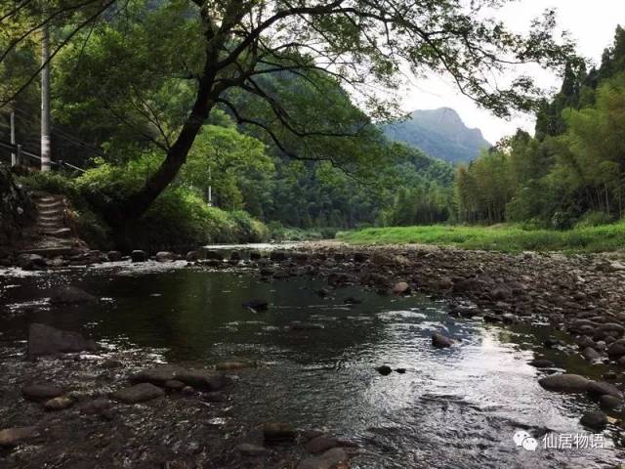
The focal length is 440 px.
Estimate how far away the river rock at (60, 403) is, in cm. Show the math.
Endpoints: (43, 406), (73, 400)
Actual span ≈ 19.6 cm
Span in pixels = √((73 - 43)² + (406 - 400)²) = 31 px
Depth = focal length × actual span / span in pixels = 440 × 19.6 / 31 = 278.2 cm
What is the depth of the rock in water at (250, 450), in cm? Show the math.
Endpoints: (235, 448), (268, 451)
Actual span ≈ 18.3 cm
Span in pixels = √((268 - 235)² + (451 - 448)²) = 33 px
Depth = focal length × actual span / span in pixels = 440 × 18.3 / 33 = 244.0 cm
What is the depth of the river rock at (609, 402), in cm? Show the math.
Endpoints: (598, 400), (623, 404)
Actual span ≈ 18.0 cm
Span in pixels = √((623 - 598)² + (404 - 400)²) = 25 px
Depth = focal length × actual span / span in pixels = 440 × 18.0 / 25 = 316.8 cm
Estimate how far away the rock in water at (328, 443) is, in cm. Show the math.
Endpoints: (307, 451), (354, 443)
Actual span ≈ 27.5 cm
Span in pixels = √((354 - 307)² + (451 - 443)²) = 48 px
Depth = focal length × actual span / span in pixels = 440 × 27.5 / 48 = 252.1 cm
